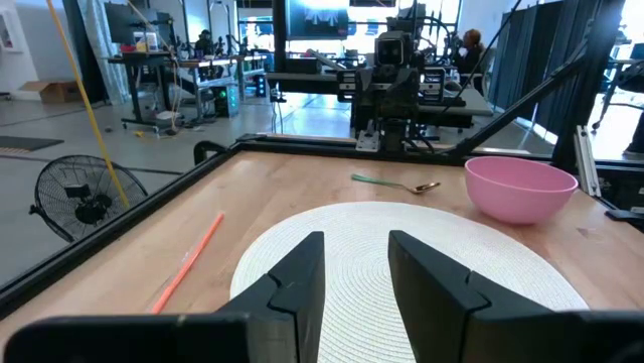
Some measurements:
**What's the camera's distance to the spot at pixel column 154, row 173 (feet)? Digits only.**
9.9

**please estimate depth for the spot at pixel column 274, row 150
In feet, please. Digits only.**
2.6

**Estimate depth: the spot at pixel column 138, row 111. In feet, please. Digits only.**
15.0

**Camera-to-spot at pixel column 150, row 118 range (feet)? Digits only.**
15.1

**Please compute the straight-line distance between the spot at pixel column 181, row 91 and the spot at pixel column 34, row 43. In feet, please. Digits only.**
7.6

